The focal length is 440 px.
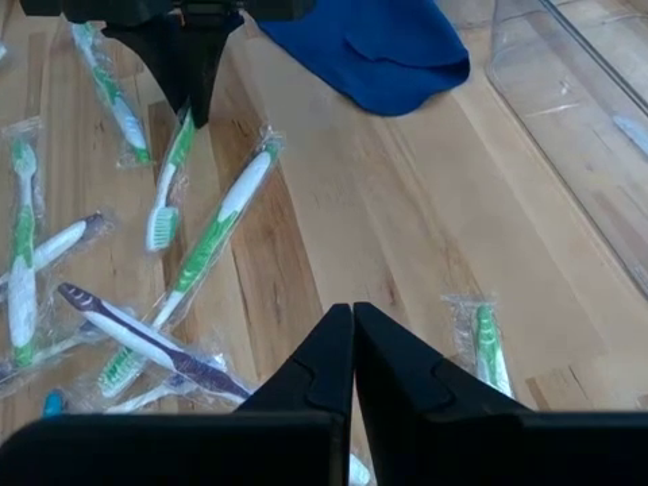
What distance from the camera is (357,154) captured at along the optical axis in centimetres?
29.5

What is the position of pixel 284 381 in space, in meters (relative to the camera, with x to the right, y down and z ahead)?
(-0.006, 0.021, 0.066)

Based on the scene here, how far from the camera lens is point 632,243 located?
0.812 ft

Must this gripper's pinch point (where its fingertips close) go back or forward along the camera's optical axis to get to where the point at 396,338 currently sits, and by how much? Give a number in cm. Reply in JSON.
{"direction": "back", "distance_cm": 2.7}

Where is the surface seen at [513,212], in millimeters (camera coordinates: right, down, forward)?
(113, -18, 263)

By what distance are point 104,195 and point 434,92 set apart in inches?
9.50

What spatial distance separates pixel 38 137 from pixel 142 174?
0.332 feet

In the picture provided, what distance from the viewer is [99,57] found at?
0.365 m

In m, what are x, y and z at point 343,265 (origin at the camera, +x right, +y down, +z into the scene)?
(0.011, 0.013, 0.254)

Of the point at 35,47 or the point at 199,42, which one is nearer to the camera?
the point at 199,42

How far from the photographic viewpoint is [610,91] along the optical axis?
0.305 metres

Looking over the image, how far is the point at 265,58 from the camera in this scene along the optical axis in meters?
0.351

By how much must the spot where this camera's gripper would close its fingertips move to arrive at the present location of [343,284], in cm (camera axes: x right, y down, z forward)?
(0.2, 0.5, 13.9)

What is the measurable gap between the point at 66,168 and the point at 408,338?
12.25 inches

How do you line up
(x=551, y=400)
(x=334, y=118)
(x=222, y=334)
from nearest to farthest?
(x=551, y=400) < (x=222, y=334) < (x=334, y=118)

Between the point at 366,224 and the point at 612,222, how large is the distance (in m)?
0.142

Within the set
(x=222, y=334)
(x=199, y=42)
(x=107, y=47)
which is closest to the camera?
(x=222, y=334)

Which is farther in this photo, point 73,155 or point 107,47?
point 107,47

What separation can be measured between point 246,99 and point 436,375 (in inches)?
11.91

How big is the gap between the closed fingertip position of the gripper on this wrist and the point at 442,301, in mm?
142

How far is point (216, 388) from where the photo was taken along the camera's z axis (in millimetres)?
206

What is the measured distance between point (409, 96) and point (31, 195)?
273 mm

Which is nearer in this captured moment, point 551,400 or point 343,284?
point 551,400

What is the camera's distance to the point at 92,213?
28.7 cm

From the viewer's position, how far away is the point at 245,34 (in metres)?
0.369

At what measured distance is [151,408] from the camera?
222 millimetres

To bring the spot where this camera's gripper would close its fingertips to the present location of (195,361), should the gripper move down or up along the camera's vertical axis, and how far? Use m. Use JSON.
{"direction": "down", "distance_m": 0.040}
